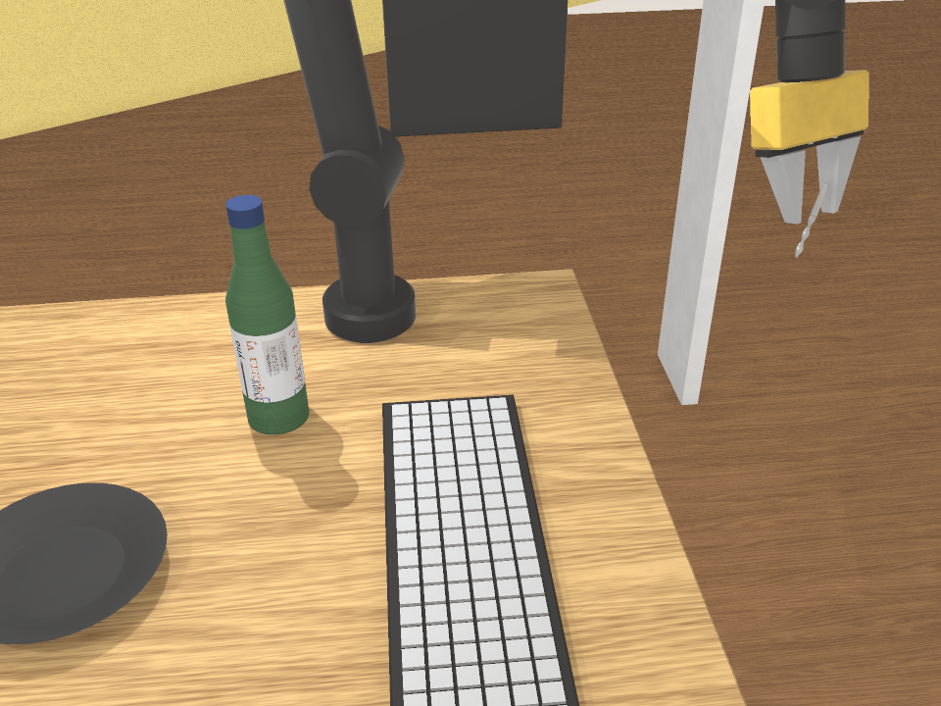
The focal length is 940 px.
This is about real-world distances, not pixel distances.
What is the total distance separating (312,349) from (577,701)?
0.51 meters

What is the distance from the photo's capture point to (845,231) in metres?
3.14

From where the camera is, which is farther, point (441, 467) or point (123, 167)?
point (123, 167)

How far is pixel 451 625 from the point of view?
27.74 inches

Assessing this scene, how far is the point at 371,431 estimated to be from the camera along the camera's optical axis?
35.78 inches

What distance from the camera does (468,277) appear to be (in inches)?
44.95

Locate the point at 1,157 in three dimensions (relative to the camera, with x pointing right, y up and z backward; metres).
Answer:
(-1.840, 0.767, -3.702)

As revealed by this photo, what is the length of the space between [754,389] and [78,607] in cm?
200.9

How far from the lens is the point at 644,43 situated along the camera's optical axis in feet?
15.70

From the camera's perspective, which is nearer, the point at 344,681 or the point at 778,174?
the point at 344,681

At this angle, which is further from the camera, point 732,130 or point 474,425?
point 732,130

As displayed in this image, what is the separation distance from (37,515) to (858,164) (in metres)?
3.44

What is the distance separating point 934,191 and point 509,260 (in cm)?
160.9

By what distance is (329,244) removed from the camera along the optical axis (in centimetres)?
310.2

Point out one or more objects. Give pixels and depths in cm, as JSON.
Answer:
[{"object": "plate", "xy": [74, 558], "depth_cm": 77.5}, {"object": "bottle", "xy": [264, 326], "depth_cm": 83.5}]

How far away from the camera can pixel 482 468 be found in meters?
0.84

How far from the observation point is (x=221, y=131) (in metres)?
3.89

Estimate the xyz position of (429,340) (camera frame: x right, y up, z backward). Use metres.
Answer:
(-0.045, 0.013, -1.034)
